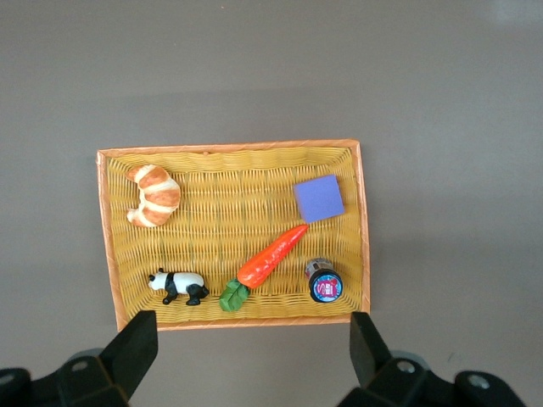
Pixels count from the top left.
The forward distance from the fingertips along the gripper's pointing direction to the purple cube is 33.4cm.
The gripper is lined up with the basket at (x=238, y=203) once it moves 5.0cm to the left and 3.5cm up.
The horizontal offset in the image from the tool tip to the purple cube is 7.7cm to the right.
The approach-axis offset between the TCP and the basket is 39.5cm.
